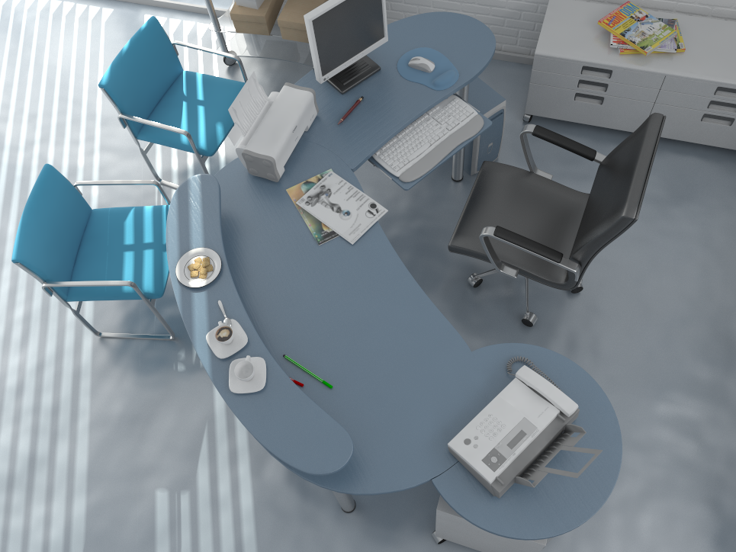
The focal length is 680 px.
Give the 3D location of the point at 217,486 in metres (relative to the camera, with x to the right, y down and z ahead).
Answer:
(-0.64, 0.89, 2.86)

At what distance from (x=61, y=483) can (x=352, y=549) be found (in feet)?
4.28

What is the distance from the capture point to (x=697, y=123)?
3371 mm

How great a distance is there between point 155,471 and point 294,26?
2372mm

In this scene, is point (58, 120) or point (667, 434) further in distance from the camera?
point (58, 120)

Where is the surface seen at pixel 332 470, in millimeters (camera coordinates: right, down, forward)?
(-102, 564, 1963)

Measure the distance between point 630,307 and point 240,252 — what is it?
1.80 m

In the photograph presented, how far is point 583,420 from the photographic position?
6.95ft

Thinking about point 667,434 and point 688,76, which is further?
point 688,76

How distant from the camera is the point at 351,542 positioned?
8.90 feet

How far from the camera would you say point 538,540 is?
2.10 m

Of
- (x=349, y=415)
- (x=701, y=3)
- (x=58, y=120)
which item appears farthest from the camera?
(x=58, y=120)

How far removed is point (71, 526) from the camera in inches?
111

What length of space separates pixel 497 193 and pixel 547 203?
221 mm

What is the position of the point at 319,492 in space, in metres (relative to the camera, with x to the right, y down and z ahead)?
(-0.20, 0.90, 2.82)

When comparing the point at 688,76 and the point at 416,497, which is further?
the point at 688,76

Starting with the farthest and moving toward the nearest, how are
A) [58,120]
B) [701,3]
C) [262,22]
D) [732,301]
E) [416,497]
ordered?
[58,120]
[262,22]
[701,3]
[732,301]
[416,497]

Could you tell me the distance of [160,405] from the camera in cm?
307

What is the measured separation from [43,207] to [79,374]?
0.82 m

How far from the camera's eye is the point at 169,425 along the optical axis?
3.02 m

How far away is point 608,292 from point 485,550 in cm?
133

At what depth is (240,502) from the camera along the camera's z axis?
2823 millimetres

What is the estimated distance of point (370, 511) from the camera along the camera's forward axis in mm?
2765
